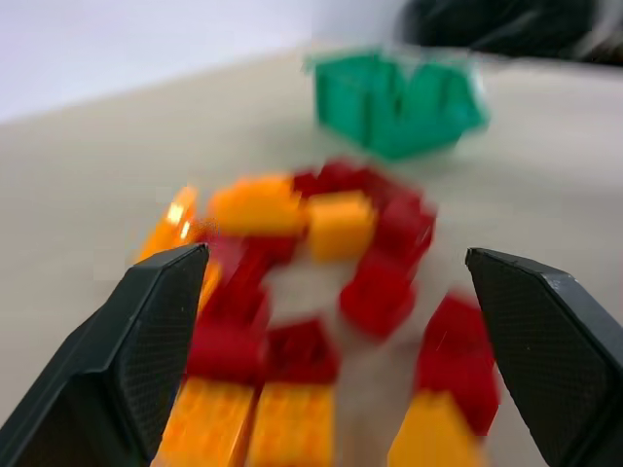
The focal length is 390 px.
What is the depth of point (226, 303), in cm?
18.9
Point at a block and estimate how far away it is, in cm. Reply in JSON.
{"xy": [343, 218], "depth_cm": 23.1}
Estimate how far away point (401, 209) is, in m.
0.242
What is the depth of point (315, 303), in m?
0.215
